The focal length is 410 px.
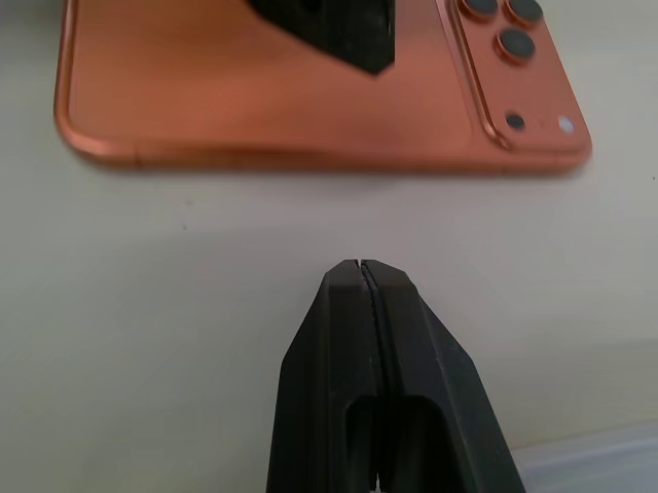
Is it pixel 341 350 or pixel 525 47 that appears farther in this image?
pixel 525 47

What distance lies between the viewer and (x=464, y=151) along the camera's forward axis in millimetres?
129

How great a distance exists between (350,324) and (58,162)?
0.275ft

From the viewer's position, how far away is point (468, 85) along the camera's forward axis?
0.454 ft

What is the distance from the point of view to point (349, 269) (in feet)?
0.28

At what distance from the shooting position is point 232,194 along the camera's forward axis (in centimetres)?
10.8

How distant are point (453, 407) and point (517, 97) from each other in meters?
0.12

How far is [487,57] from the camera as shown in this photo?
0.469 feet

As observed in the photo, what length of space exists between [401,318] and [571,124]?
11.9 cm

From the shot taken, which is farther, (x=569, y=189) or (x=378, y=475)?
(x=569, y=189)

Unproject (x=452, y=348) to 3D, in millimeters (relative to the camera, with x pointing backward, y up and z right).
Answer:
(-66, -17, 21)

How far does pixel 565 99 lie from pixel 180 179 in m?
0.14

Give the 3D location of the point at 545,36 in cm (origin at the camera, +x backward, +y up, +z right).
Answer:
(-15.5, 8.1, 8.6)

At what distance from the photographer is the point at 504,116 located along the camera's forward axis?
136 millimetres

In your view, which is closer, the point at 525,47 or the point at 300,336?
the point at 300,336

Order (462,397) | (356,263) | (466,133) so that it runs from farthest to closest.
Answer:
(466,133) > (356,263) > (462,397)

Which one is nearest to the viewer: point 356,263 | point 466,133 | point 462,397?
point 462,397

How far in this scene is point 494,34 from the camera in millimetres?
148

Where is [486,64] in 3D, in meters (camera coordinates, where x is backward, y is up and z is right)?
(-0.142, 0.064, 0.057)

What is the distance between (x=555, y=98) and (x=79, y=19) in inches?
6.04

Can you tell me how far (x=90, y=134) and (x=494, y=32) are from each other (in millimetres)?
140

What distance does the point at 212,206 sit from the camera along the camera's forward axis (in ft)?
0.35

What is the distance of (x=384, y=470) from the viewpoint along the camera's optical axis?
6.2cm
